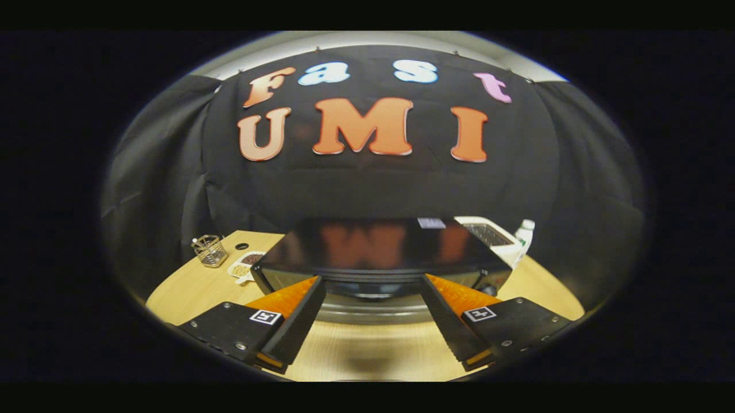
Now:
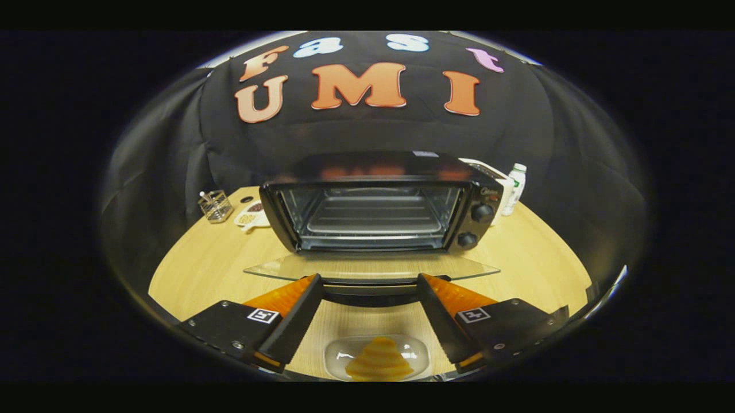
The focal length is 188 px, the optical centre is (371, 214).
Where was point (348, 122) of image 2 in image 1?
[351, 171]
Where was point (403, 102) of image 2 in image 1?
[408, 149]
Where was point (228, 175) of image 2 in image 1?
[226, 213]
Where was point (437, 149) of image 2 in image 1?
[442, 207]
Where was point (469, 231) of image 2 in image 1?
hidden
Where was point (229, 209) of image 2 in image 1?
[224, 255]
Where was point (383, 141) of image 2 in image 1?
[386, 194]
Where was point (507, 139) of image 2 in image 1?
[513, 186]
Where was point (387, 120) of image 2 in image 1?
[391, 170]
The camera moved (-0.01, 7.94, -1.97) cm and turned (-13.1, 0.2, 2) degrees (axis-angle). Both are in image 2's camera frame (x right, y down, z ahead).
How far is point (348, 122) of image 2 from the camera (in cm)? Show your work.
In image 1: (351, 171)
Lens distortion: too large to triangulate
Depth by eye ≈ 63.3 cm
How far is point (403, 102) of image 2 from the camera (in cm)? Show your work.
In image 1: (408, 149)
Lens distortion: too large to triangulate
Depth by eye ≈ 56.6 cm
